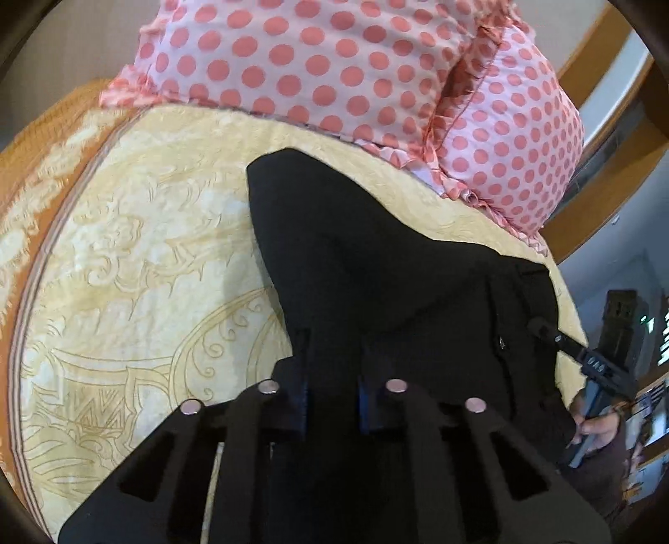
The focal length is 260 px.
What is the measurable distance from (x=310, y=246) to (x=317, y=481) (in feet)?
0.395

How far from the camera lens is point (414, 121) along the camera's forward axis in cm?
30.6

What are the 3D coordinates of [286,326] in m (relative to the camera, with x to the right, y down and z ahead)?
(-0.024, 0.027, 0.128)

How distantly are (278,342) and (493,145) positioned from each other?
44.2cm

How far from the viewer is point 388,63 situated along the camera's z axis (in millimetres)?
238

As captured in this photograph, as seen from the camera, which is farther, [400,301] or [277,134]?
[277,134]

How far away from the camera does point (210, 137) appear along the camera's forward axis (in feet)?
0.667

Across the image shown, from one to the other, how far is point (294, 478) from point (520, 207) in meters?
0.553

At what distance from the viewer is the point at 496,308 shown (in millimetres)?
198

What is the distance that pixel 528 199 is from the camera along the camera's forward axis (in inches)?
15.31

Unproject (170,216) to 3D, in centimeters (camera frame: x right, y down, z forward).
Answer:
(-10.8, -3.7, 14.3)

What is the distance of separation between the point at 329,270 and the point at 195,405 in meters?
0.099

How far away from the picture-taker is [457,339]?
0.557ft

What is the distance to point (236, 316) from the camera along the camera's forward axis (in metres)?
0.130

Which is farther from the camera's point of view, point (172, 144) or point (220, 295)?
point (172, 144)

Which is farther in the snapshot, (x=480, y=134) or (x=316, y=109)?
(x=480, y=134)

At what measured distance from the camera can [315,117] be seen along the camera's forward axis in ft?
0.895

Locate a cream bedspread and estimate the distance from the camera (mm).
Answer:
(138,234), 126 mm
